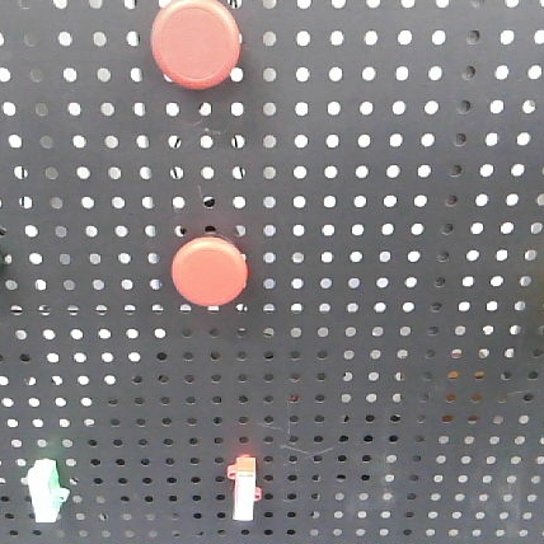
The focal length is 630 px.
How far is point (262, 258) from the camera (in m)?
0.341
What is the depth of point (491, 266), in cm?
34.6
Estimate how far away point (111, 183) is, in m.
0.321
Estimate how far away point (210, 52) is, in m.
0.273
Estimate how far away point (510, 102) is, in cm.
30.6
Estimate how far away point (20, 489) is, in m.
0.415
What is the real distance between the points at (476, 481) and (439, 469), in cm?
2.7
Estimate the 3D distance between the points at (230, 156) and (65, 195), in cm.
8.8
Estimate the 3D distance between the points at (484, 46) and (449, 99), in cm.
2.8
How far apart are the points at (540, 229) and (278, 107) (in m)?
0.156
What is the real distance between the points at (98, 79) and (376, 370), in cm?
22.0
